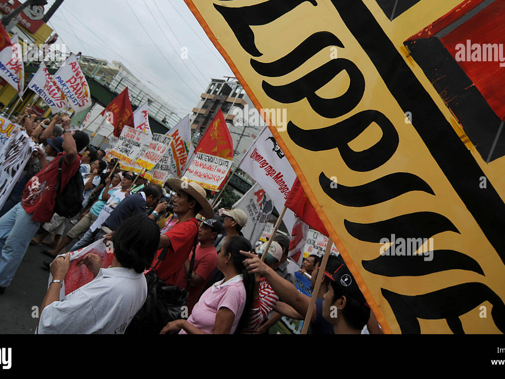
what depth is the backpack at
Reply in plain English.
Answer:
The distance between the lens and the backpack is 3.08 meters.
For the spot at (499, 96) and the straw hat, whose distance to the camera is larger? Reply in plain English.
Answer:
Of the spot at (499, 96) and the straw hat, the one with the larger depth is the straw hat.
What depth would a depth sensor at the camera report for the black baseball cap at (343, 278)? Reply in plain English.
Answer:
The range from the camera to the black baseball cap at (343, 278) is 1.90 meters.
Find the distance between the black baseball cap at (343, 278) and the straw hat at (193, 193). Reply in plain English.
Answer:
The Euclidean distance from the black baseball cap at (343, 278) to the straw hat at (193, 193) measures 1.08 meters.
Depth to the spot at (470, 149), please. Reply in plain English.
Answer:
The photo places the spot at (470, 149) at a depth of 1.31 meters.
